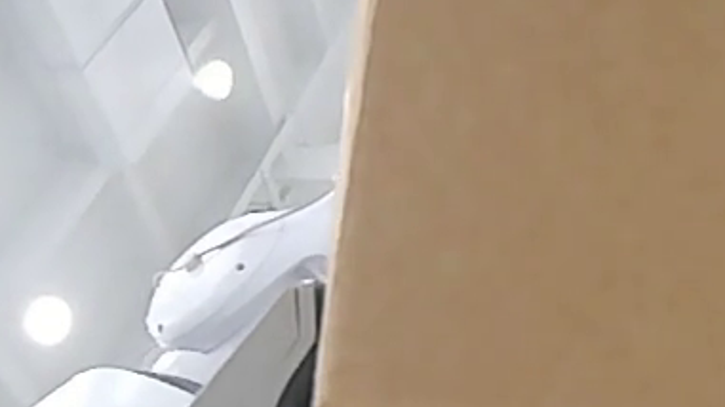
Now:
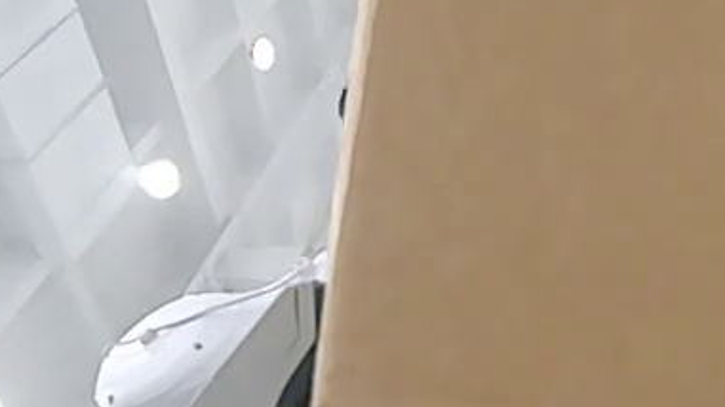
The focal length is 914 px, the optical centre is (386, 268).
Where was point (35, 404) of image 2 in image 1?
[103, 307]
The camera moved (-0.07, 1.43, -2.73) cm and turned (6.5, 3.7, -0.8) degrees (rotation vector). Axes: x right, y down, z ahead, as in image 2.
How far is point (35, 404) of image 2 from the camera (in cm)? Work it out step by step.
Match in image 1: (103, 307)
Lens distortion: small
Without the rotation = (103, 307) rotated by (-6.5, -3.7, 0.8) degrees = (32, 409)
Disparity in y = 409 - 404 = 5 px, too small to triangulate
Depth by eye: about 482.2 cm
